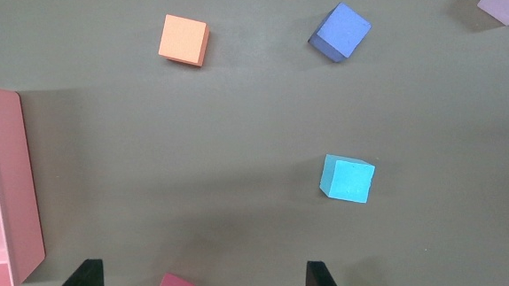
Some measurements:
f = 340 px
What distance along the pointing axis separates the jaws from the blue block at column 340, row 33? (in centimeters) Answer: 34.9 centimeters
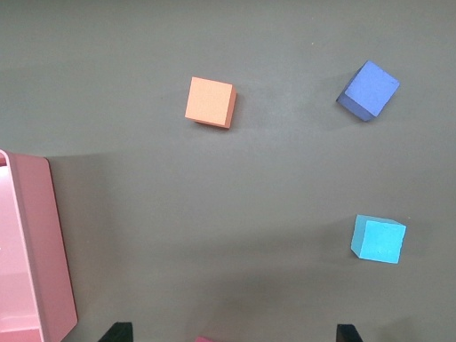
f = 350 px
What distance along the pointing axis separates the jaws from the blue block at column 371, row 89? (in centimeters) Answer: 34.3 centimeters
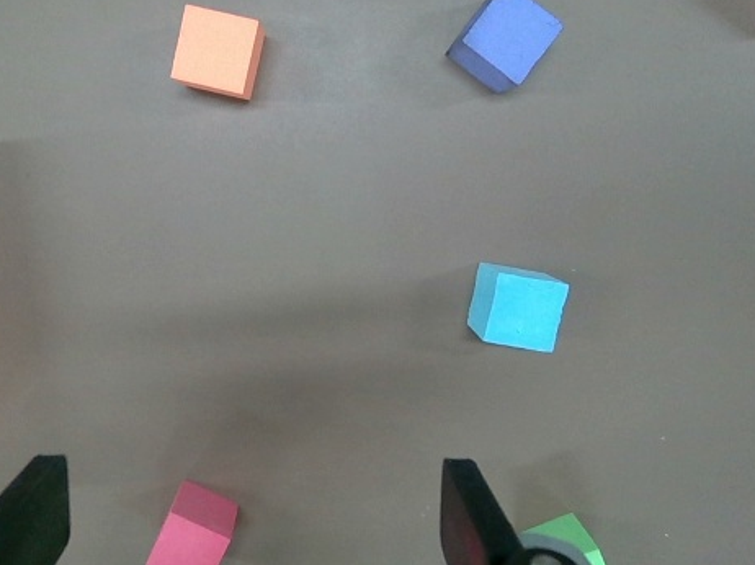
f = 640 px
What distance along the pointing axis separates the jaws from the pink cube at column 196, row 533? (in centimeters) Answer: 36.0 centimeters
